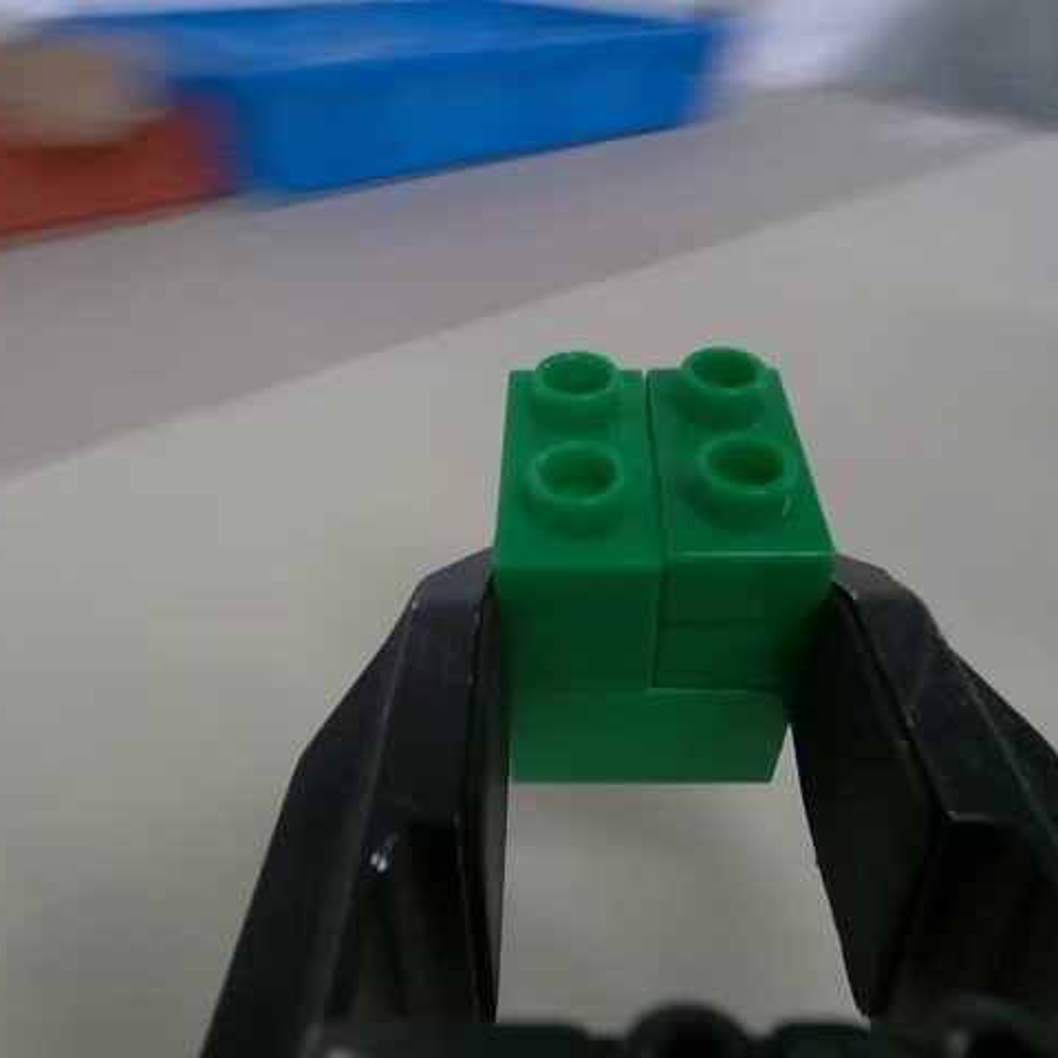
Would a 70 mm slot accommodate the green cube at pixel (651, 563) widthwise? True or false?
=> True
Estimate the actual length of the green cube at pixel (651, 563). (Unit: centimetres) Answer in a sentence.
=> In the real world, the longest dimension of the green cube at pixel (651, 563) is about 4.7 cm.
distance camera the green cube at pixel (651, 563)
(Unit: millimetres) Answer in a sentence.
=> The z-distance from the camera to the green cube at pixel (651, 563) is 80 mm.
